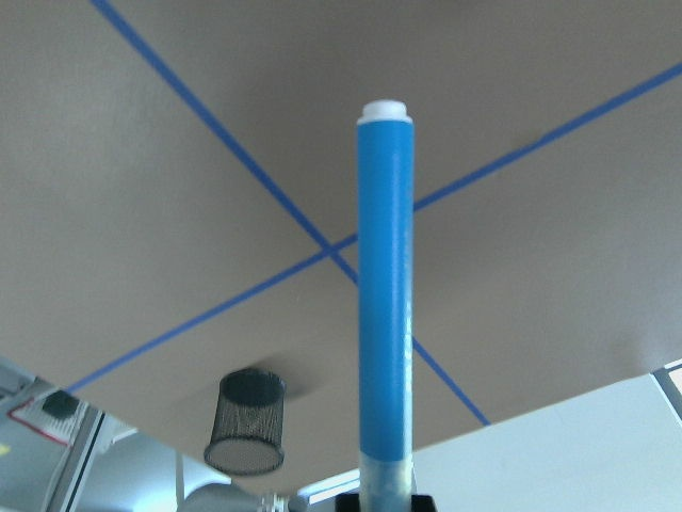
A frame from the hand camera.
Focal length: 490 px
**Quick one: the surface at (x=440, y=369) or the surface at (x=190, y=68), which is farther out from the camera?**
surface at (x=440, y=369)

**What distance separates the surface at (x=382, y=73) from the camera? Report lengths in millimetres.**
374

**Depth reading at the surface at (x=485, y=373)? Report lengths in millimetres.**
625

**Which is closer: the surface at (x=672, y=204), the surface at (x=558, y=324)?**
surface at (x=672, y=204)

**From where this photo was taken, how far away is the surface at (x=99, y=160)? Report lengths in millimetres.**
411

